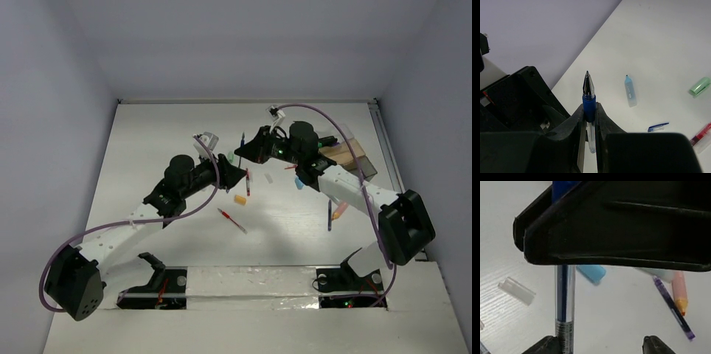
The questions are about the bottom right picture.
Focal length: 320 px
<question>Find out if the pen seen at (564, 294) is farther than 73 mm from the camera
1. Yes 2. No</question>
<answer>1</answer>
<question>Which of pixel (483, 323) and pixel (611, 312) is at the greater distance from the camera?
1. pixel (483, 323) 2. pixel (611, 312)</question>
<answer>2</answer>
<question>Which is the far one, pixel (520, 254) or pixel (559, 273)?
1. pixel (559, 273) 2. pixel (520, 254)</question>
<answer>2</answer>
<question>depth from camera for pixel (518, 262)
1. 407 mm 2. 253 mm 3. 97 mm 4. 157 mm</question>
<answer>1</answer>
